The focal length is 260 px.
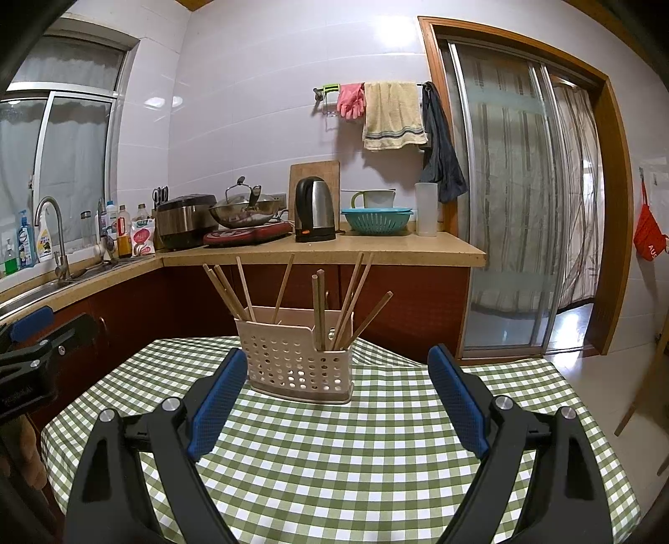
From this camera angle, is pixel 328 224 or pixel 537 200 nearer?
pixel 328 224

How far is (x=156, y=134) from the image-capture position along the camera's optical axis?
1192 millimetres

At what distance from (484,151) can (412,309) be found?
119.7 cm

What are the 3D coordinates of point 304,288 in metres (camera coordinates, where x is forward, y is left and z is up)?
(0.764, 0.094, -0.017)

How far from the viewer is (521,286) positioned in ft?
4.442

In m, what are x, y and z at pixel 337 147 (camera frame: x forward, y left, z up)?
(1.146, -0.009, 0.664)

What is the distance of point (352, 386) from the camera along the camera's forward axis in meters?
0.426

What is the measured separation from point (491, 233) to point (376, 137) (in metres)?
0.891

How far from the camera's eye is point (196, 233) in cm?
100.4

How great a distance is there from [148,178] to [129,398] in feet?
4.848

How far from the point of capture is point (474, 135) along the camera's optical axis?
118.8 centimetres

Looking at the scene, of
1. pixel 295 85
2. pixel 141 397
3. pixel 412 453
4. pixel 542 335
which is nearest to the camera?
pixel 412 453

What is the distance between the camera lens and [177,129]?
1279mm

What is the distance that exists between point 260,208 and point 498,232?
4.400 ft

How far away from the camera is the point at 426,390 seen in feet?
1.325

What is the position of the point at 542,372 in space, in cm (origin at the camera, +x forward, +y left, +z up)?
(37.7, -42.9, -18.6)

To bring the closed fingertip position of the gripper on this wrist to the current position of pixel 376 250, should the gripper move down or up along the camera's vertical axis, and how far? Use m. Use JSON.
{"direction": "up", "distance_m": 0.121}

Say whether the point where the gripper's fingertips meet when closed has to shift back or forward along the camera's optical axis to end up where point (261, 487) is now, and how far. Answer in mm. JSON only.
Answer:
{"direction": "forward", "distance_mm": 103}

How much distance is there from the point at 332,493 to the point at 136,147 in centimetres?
185.1

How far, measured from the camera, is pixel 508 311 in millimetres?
1421

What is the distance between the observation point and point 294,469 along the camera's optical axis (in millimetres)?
265

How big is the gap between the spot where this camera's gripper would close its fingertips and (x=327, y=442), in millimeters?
263

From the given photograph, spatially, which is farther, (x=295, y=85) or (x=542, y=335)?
(x=542, y=335)

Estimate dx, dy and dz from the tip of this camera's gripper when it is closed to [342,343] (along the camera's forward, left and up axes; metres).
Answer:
(0.272, -0.009, -0.060)

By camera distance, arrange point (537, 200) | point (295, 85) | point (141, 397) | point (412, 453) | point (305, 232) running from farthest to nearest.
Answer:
point (537, 200)
point (295, 85)
point (305, 232)
point (141, 397)
point (412, 453)

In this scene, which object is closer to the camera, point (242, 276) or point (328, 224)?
point (242, 276)

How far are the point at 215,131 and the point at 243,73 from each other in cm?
42.2
